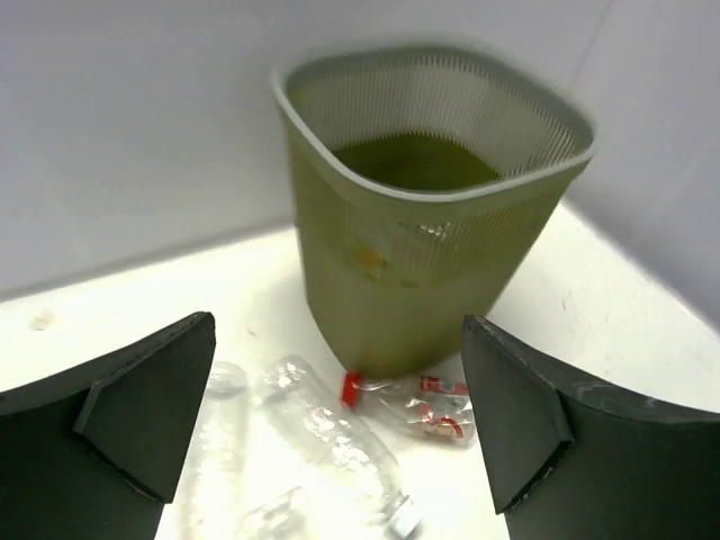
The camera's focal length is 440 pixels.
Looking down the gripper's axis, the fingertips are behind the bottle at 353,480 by 4.2 centimetres.
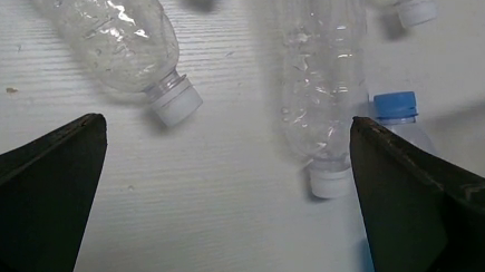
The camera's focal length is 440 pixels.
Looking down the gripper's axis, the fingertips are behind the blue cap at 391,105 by 11.8 centimetres.
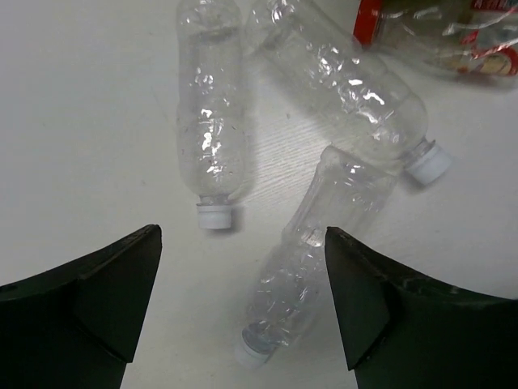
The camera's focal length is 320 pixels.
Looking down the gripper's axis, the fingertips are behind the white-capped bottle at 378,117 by 16.4 centimetres.
